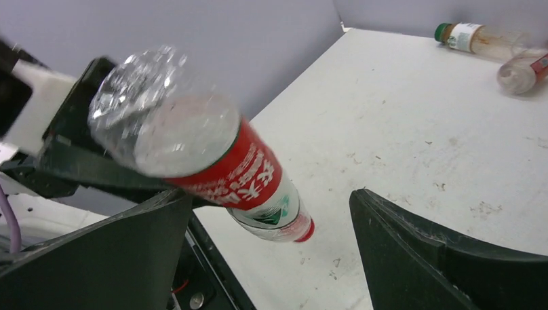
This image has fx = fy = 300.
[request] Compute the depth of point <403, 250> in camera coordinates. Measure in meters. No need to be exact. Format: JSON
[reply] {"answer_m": 0.09}
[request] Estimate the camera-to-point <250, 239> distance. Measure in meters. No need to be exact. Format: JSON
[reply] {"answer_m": 0.58}
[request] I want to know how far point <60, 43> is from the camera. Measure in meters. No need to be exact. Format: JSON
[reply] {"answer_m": 0.57}
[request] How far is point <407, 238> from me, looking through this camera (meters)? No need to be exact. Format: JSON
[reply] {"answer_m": 0.09}
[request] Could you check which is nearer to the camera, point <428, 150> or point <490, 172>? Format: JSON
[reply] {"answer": "point <490, 172>"}
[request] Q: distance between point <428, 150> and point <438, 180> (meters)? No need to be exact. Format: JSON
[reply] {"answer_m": 0.06}
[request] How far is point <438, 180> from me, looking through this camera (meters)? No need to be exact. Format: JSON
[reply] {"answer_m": 0.48}
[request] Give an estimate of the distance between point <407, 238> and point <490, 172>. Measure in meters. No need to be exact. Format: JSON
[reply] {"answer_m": 0.47}
